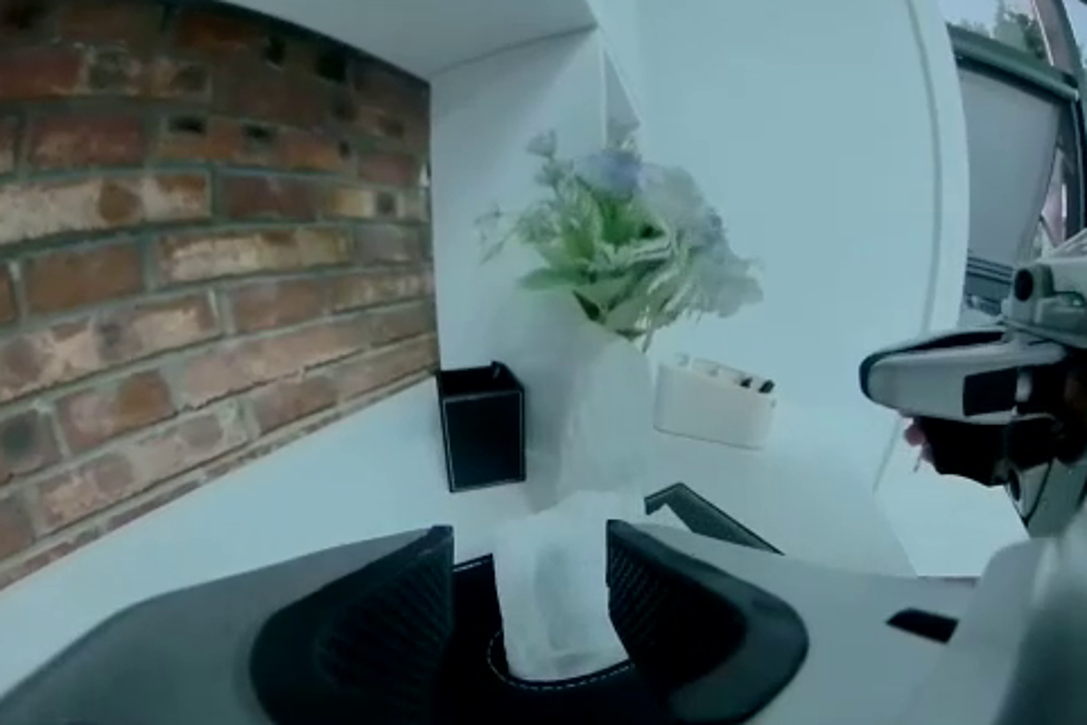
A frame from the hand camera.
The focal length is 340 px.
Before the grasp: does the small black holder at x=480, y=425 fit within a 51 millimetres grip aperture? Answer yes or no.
No
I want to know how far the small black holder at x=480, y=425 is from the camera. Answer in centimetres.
Around 34.9 centimetres.
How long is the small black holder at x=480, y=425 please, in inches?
It comes to about 5.6 inches.
